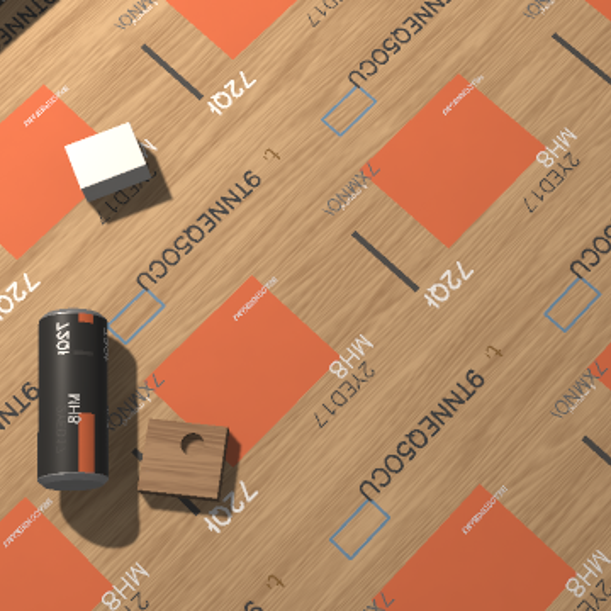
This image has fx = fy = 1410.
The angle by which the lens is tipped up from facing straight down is 18°.
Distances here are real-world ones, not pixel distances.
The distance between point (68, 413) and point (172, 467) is 90 mm.
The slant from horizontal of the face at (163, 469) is 0°.
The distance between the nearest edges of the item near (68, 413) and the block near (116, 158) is 107 mm.
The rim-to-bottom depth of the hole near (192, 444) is 6 mm.
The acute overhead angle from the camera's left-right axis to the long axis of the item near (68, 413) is 87°.
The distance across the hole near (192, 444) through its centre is 18 mm.
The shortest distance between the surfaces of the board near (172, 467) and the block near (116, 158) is 196 mm.
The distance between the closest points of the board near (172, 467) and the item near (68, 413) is 23 mm.
